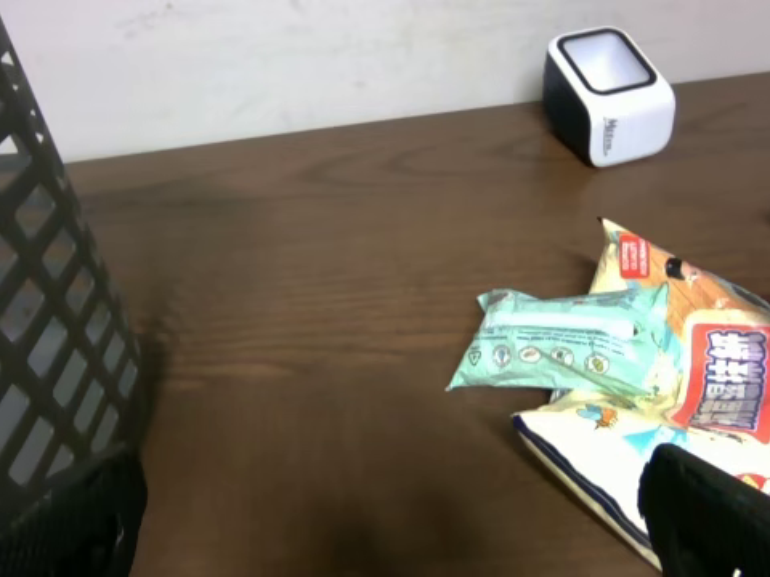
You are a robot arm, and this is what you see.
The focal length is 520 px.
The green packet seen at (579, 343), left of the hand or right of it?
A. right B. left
A
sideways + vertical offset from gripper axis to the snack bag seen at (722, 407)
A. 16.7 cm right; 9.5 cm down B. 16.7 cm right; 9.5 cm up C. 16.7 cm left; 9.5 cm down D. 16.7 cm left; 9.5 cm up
A
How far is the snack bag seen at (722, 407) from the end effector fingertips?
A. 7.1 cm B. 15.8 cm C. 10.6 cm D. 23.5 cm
D
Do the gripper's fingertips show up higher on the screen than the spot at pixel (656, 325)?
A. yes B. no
B
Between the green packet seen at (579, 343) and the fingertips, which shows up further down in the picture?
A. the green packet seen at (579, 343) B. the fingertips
B
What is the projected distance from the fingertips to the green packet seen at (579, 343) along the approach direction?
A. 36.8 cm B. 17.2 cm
B
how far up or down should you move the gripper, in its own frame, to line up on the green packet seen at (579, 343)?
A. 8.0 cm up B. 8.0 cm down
B
